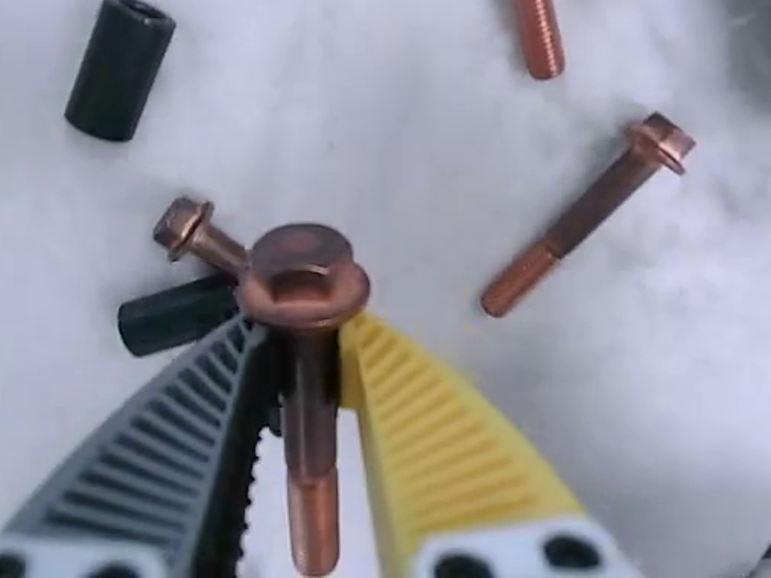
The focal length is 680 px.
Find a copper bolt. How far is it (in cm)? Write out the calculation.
Location: (657, 143)
Edges: (492, 315), (679, 128)
Apparent size = √((679 - 492)² + (315 - 128)²) = 264 px
True size ≈ 7.4 cm
Depth = focal length · true size / apparent size = 680 · 7.4 / 264 = 19.1 cm
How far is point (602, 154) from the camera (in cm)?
19.5
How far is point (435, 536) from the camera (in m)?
0.081
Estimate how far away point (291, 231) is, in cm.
12.3
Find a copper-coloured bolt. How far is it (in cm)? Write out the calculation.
Location: (184, 228)
Edges: (158, 223), (240, 243)
Apparent size = √((240 - 158)² + (243 - 223)²) = 84 px
True size ≈ 2.4 cm
Depth = focal length · true size / apparent size = 680 · 2.4 / 84 = 19.4 cm
